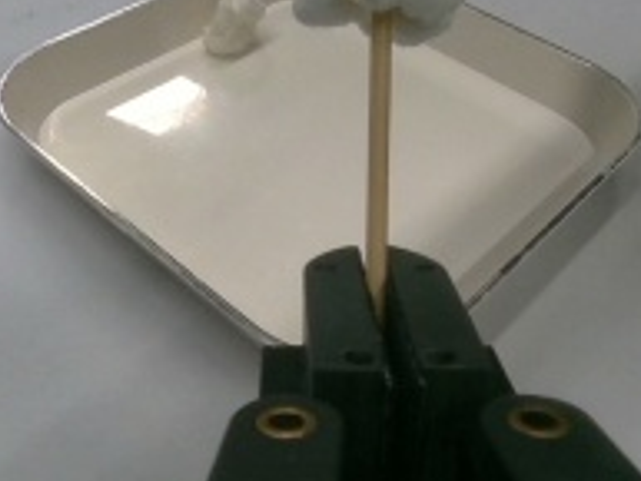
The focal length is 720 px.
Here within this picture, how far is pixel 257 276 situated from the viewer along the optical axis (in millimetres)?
184

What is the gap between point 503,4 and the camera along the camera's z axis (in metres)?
0.295

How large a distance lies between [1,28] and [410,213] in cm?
16.3

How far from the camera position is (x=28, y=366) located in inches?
6.38

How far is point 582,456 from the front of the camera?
0.065 m

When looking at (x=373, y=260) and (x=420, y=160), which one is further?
(x=420, y=160)

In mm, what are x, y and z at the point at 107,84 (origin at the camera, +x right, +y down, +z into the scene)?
(-69, -51, 233)

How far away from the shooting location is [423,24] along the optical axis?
12.1 centimetres

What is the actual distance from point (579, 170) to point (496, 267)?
52 mm

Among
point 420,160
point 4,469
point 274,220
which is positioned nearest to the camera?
point 4,469

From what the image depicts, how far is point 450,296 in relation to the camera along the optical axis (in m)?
0.093

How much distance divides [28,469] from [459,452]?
0.346 feet

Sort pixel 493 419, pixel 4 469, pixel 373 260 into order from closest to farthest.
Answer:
1. pixel 493 419
2. pixel 373 260
3. pixel 4 469

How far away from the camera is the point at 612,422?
165 mm

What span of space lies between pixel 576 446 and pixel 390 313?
0.033 metres

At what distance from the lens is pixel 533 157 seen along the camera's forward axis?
0.227m

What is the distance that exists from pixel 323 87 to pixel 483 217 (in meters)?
0.072

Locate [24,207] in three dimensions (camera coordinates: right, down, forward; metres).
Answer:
(-0.082, -0.009, 0.197)

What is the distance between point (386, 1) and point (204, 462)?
9.8 centimetres

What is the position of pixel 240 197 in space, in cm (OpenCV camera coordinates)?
(-2.3, -1.2, 20.4)

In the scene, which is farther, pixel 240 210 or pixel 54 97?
pixel 54 97

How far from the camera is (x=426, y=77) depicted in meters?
0.251

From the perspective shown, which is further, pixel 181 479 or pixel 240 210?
pixel 240 210
